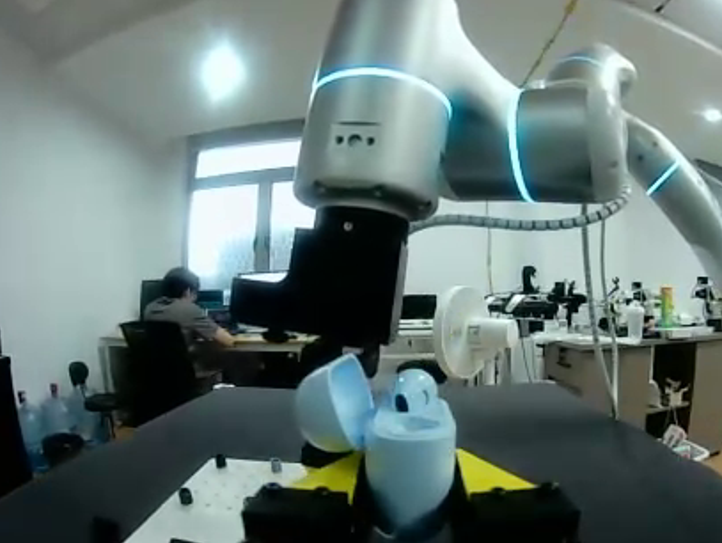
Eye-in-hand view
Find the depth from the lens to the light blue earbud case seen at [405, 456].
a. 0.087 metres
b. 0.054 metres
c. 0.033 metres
a
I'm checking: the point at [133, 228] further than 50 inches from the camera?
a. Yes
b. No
a
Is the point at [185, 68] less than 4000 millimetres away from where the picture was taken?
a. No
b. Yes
b
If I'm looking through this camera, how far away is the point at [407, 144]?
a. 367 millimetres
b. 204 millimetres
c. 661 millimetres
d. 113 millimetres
b
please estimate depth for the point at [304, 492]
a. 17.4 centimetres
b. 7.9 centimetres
b
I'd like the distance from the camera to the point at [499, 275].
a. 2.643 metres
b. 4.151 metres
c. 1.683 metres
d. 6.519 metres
a
